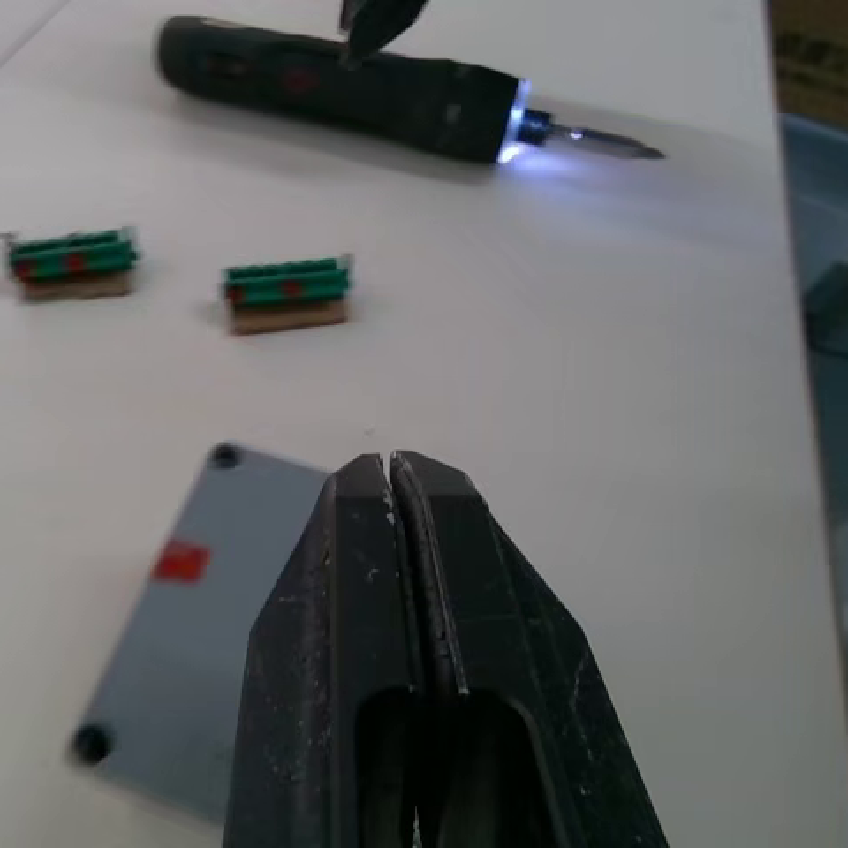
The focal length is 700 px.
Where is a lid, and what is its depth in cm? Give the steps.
Pixel: (193, 608)
Edge pixels: (144, 793), (246, 449)
Size in the image = sqrt((246 - 144)^2 + (793 - 449)^2) = 359 px
Actual size: about 7.6 cm
Depth = focal length * actual size / size in the image = 700 * 7.6 / 359 = 14.8 cm
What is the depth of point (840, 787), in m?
0.18
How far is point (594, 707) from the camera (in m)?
0.06
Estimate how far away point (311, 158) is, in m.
0.33
